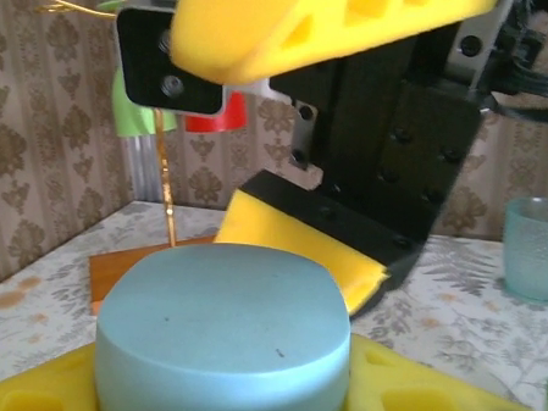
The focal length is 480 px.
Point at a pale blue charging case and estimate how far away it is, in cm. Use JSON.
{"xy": [225, 338], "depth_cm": 6.2}
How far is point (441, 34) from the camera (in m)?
0.13
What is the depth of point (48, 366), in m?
0.07
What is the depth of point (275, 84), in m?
0.16
